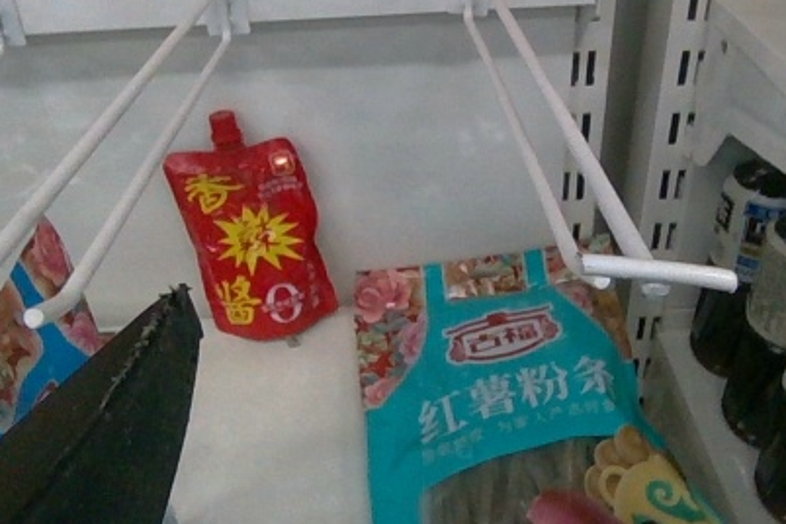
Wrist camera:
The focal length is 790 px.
1. distance gripper fingertips→the teal noodle packet at (507, 421)?
A: 26 cm
B: 38 cm
B: 38 cm
